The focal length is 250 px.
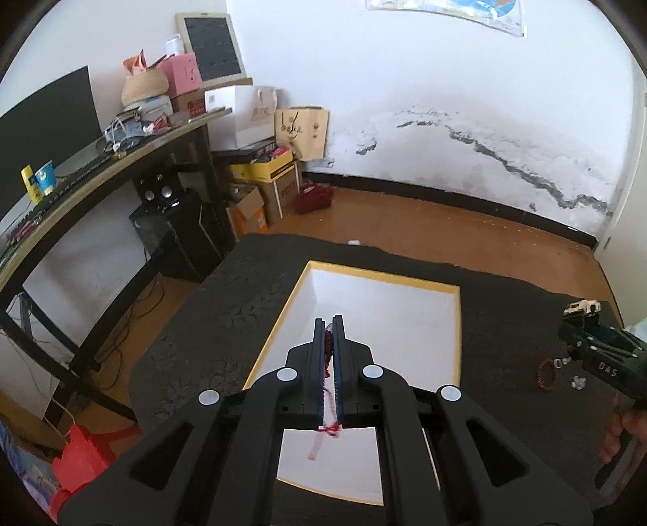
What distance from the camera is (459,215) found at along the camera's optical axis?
1416 mm

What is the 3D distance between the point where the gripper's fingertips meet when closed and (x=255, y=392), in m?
0.067

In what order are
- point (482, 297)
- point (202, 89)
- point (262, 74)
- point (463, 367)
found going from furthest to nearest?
point (262, 74), point (202, 89), point (482, 297), point (463, 367)

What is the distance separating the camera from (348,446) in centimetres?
27.4

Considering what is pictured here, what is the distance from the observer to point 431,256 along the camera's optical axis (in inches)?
46.21

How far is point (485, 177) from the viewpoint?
1.268 metres

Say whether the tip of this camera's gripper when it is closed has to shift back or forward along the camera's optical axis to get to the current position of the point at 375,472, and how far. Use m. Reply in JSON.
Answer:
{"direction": "forward", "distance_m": 0.110}

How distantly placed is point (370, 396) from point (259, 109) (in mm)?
1411

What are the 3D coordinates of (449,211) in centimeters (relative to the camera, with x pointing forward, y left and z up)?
(144.7, -80.6, 32.7)

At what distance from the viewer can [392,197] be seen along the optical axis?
1589 mm

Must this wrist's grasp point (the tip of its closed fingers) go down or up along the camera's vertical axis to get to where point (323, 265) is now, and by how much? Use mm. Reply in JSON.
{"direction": "up", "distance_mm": 30}

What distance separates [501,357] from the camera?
34.1 centimetres

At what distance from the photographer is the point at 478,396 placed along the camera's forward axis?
301mm

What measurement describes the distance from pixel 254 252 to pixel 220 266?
0.089 meters

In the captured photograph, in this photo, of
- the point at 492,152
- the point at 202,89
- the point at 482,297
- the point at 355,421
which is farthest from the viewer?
the point at 492,152

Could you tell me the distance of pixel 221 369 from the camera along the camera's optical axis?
1.218 ft

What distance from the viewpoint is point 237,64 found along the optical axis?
1.203 m

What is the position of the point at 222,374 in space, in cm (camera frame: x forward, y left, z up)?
(36.5, 17.3, -18.9)

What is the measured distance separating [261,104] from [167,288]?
109.8 cm

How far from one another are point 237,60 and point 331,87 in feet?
2.280

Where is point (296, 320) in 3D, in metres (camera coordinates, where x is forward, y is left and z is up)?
(0.372, 0.043, -0.088)

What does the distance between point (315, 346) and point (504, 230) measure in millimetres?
1670

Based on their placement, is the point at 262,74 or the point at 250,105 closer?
the point at 250,105

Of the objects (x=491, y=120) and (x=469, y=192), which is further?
(x=469, y=192)

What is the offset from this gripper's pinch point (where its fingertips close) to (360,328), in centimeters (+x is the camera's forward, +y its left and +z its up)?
(28.4, -6.2, -7.9)

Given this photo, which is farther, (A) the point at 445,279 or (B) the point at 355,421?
(A) the point at 445,279

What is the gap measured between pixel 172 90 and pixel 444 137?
1505 millimetres
